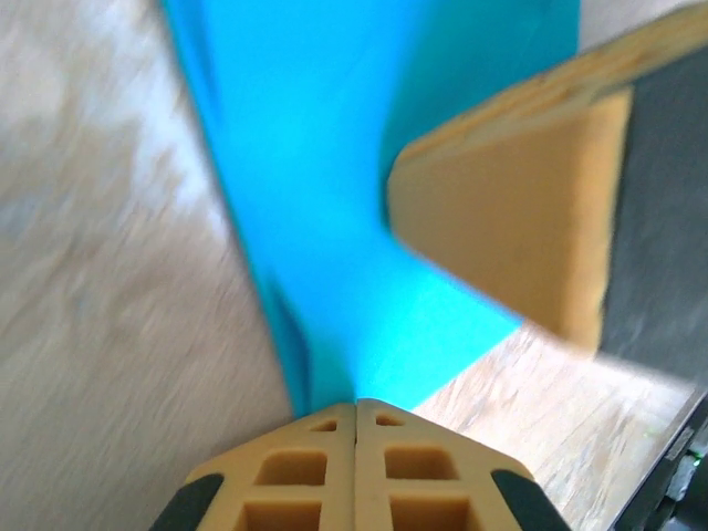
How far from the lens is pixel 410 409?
107 millimetres

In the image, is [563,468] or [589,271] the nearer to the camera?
[589,271]

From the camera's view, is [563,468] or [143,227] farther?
[563,468]

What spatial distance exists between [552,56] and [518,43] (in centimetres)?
1.4

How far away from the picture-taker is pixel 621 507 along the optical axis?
0.307m

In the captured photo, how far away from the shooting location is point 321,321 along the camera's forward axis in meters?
0.081

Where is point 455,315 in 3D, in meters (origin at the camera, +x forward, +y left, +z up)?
(0.107, -0.026, -0.013)

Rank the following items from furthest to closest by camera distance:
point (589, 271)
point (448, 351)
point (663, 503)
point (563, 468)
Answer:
point (663, 503), point (563, 468), point (448, 351), point (589, 271)

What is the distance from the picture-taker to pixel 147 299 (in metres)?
0.060

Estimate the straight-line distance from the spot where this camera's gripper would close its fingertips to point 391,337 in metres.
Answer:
0.020

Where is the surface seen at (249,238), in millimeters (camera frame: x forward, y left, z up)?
(67, 15, 4)

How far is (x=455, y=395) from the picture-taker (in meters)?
0.119

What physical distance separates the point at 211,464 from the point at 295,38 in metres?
0.066

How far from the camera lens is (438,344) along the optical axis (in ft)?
0.346

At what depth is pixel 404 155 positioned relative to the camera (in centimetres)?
7.9

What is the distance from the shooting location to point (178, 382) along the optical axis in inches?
2.62

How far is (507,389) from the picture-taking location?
0.138 metres

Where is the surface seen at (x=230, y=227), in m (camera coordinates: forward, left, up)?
(0.065, 0.018, 0.005)

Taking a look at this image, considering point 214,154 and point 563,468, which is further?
point 563,468

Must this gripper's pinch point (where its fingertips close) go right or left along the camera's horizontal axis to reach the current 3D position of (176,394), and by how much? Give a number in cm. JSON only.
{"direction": "left", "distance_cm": 2.8}

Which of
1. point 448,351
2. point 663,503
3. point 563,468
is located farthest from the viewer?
point 663,503

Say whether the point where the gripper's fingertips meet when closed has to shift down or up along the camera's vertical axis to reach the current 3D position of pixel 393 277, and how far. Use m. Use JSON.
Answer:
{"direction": "up", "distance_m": 0.031}

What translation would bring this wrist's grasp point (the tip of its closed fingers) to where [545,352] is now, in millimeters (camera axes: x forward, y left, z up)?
(55, -67, 3)

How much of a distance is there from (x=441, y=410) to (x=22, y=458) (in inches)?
3.65

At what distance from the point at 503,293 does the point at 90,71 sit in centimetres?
6.3

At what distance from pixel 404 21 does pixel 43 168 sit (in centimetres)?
5.9
